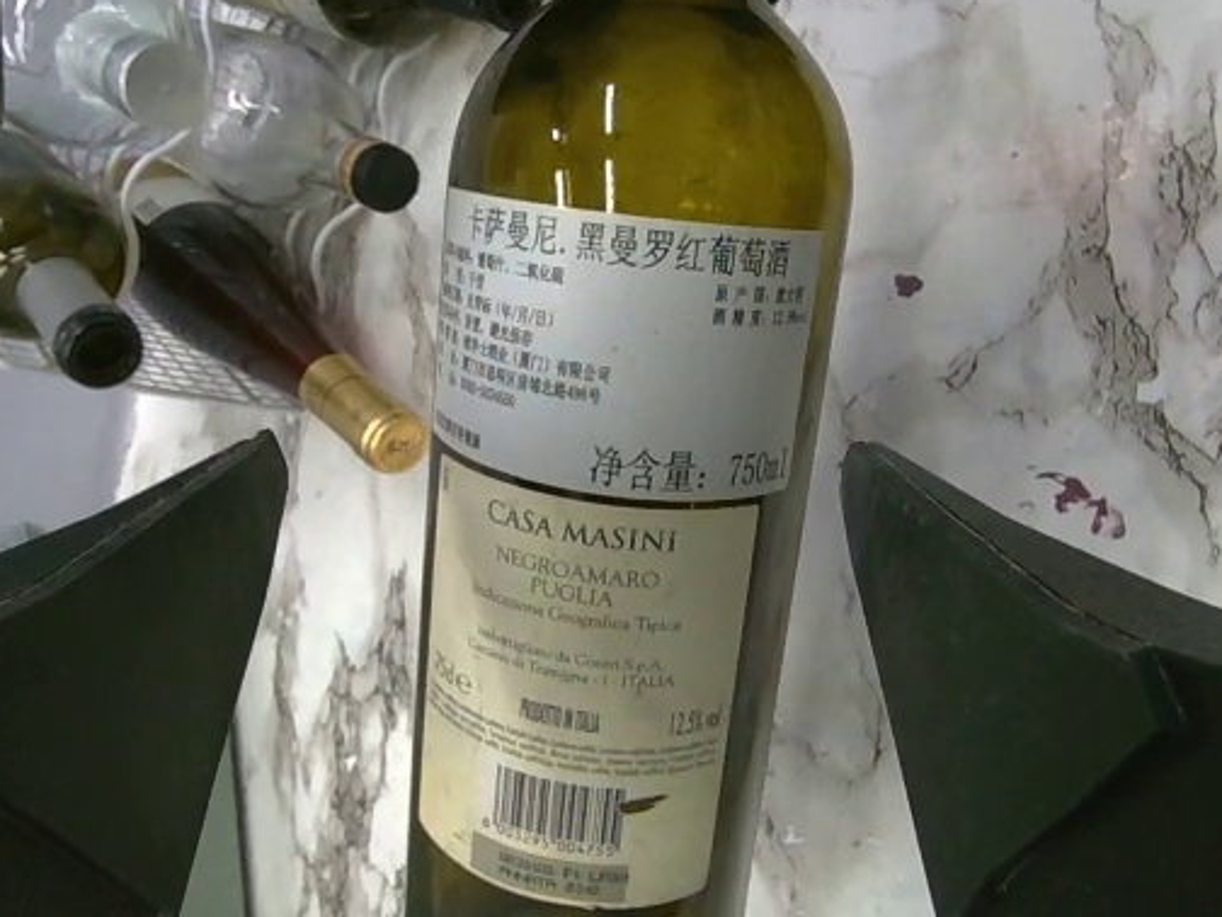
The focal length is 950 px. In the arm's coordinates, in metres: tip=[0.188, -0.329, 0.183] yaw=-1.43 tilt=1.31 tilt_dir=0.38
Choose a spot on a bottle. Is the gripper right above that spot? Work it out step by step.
Bottle: pixel (634, 481)
Spot straight below the gripper: (586, 472)
Error right in the image: about 0.005 m
Error up in the image: about -0.001 m
Image right, in the arm's axes = (cos(yaw), sin(yaw)) = (cos(-1.43), sin(-1.43)) = (0.140, -0.990)
Image up, in the arm's axes = (-sin(yaw), cos(yaw)) = (0.990, 0.140)
Move = error right * image right + error up * image up = 0.005 * (0.140, -0.990) + (-0.001) * (0.990, 0.140) = (0.000, -0.005) m
New position = tip + move = (0.188, -0.329) + (0.000, -0.005) = (0.188, -0.334) m
Distance to move = sqrt(0.000^2 + (-0.005)^2) = 0.005 m
Lined up (within 0.02 m)? 0.005 < 0.02, so yes
